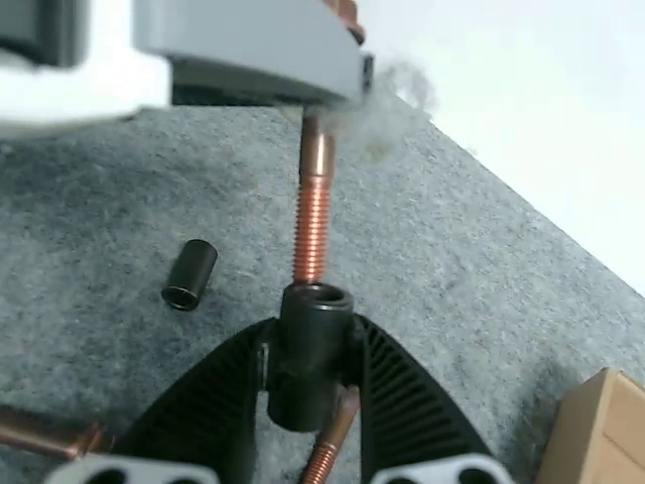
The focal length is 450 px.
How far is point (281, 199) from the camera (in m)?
0.297
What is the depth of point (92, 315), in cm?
19.6
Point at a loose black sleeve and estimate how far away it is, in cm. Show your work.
Pixel: (188, 275)
Edge pixels: (175, 309), (204, 241)
Size in pixels = √((204 - 175)² + (309 - 241)²) = 74 px
Physical size ≈ 3.7 cm
Distance from the camera = focal length × physical size / size in pixels = 450 × 3.7 / 74 = 22.5 cm
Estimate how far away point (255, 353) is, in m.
0.109
